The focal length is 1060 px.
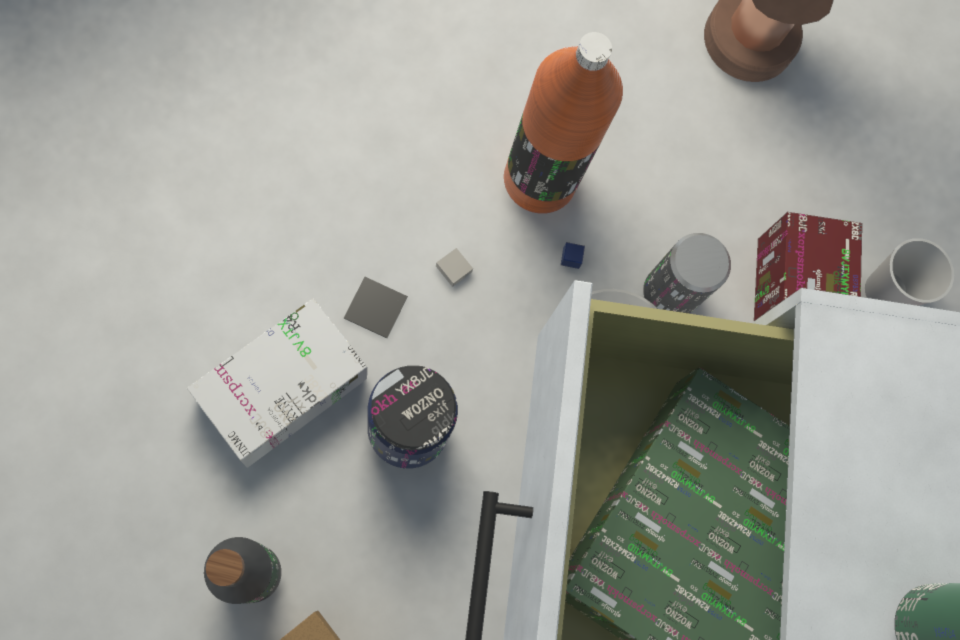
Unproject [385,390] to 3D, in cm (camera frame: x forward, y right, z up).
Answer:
(102.5, -9.2, -6.8)

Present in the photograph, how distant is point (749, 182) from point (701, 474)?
60.7cm

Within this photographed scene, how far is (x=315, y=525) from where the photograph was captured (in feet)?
3.685

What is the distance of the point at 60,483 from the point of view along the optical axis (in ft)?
3.631

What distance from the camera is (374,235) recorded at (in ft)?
3.974

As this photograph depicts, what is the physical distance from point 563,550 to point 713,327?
191 millimetres

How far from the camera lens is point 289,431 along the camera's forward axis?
111.7 centimetres

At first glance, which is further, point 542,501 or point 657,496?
point 657,496

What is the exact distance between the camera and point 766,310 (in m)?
1.194

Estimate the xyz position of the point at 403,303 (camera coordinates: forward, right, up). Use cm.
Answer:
(119.1, -8.6, 1.9)

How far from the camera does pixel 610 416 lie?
32.65 inches

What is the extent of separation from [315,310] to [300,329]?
2.6 centimetres

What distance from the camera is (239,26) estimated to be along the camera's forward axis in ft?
4.132

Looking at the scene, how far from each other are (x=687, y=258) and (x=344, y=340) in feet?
1.216

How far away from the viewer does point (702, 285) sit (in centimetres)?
110.7

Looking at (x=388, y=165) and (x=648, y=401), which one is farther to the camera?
(x=388, y=165)

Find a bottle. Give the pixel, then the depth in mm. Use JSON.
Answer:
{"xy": [563, 124], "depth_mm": 1014}

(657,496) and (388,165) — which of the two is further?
(388,165)
